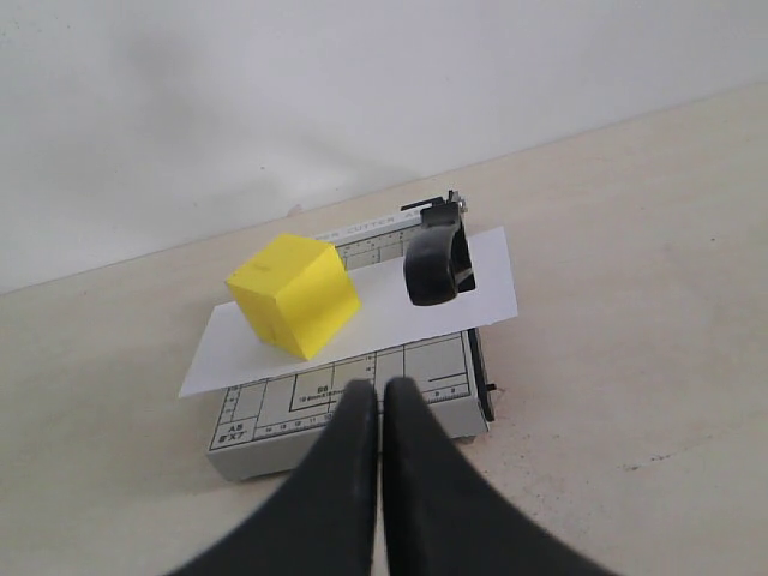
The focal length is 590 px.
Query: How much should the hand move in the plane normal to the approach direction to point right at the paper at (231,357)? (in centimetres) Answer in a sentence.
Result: To center the paper at (231,357) on the tool axis, the gripper moves 11.0 centimetres to the left and 15.1 centimetres down.
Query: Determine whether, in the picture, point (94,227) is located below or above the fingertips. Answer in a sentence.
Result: Point (94,227) appears above the fingertips in the picture.
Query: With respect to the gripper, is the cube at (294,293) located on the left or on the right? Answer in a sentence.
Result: The side of the gripper that the cube at (294,293) is on is the left.
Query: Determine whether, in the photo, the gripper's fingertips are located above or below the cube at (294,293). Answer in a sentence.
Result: The gripper's fingertips appear below the cube at (294,293) in the photo.
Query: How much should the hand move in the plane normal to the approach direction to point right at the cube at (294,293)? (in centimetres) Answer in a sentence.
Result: To line the gripper up with the cube at (294,293) in its own frame, it should move 5.5 centimetres to the left and 8.5 centimetres down.
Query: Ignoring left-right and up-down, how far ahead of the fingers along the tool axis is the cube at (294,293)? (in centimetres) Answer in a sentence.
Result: In the pointing direction, the distance still to close between the jaws and the cube at (294,293) is 26.2 centimetres.
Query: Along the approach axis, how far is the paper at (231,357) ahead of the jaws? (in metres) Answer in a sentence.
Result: Measured along the approach axis, the fingertips are short of the paper at (231,357) by 0.294 metres.
